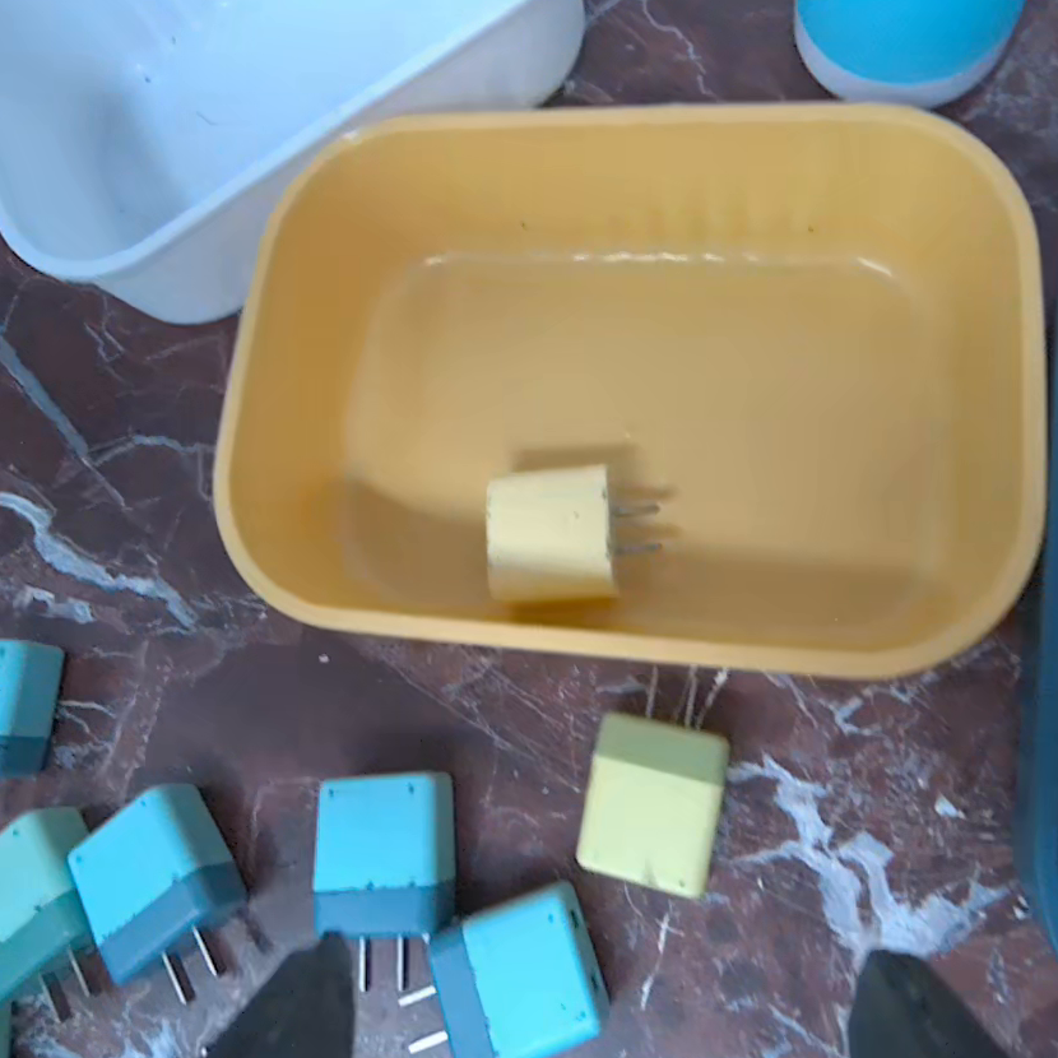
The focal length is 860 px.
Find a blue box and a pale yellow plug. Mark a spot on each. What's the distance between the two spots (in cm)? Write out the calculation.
Blue box: at (383, 869), depth: about 27.2 cm
Pale yellow plug: at (552, 525), depth: about 28.5 cm
Gap in the image plane: about 11.4 cm
Depth gap = 28.5 - 27.2 = 1.3 cm
Straight-line distance = sqrt(gap in the image plane^2 + depth gap^2) = sqrt(11.4^2 + 1.3^2) = 11.5 cm
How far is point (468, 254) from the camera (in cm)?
34.3
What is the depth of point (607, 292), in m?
0.331
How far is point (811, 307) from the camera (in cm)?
31.6
